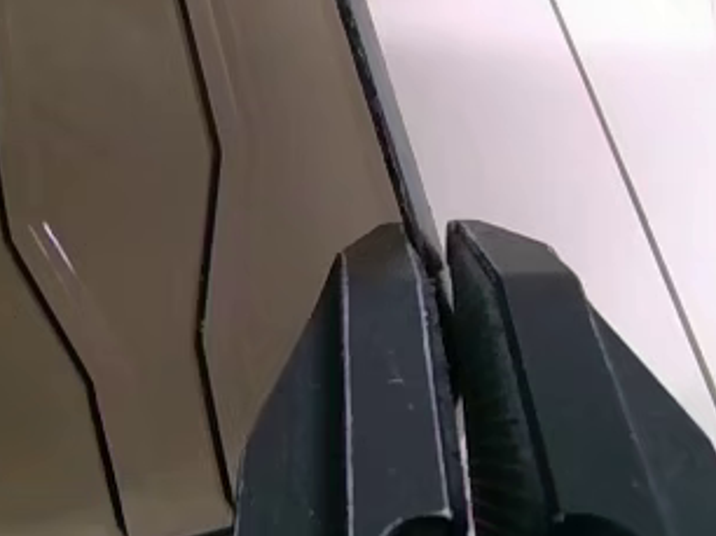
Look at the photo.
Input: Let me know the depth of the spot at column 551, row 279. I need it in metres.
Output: 0.081 metres
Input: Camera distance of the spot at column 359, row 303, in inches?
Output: 3.1 inches
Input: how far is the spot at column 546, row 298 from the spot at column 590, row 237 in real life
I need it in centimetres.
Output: 14.8 centimetres
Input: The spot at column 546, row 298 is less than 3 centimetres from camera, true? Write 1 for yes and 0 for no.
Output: 0
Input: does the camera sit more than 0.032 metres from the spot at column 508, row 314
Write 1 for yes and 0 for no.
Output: 1
